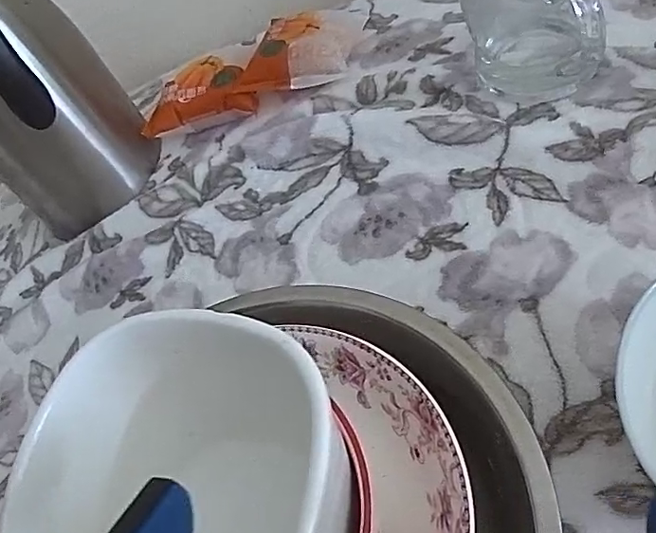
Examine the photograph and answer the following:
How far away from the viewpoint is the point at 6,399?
38.7 centimetres

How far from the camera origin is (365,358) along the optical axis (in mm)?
227

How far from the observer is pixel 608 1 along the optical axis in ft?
1.25

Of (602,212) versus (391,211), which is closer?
(602,212)

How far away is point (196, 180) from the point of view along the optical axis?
41.2 centimetres

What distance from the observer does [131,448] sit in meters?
0.19

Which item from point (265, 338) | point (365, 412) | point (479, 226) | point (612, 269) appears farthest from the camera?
point (479, 226)

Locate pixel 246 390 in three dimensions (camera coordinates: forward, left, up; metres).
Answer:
(0.173, 0.025, -0.037)

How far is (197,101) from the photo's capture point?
44.5 centimetres

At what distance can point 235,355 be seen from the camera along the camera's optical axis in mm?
168

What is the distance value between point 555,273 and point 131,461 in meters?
0.21

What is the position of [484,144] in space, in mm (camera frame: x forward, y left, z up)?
(331, -91, 73)

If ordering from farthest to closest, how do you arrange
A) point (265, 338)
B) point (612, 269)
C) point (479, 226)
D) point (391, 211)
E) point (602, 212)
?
point (391, 211) > point (479, 226) > point (602, 212) > point (612, 269) > point (265, 338)

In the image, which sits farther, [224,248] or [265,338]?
[224,248]

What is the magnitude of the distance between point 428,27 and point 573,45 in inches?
6.19

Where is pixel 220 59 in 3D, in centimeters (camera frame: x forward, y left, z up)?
(45.9, 9.3, 17.2)

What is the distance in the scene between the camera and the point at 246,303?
0.26 m

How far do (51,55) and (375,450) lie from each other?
0.35m

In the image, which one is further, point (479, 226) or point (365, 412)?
point (479, 226)

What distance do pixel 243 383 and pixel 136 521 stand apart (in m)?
0.08

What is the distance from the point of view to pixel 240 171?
15.82 inches

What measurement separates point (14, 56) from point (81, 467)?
0.27 metres

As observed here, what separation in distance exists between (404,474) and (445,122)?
8.71 inches
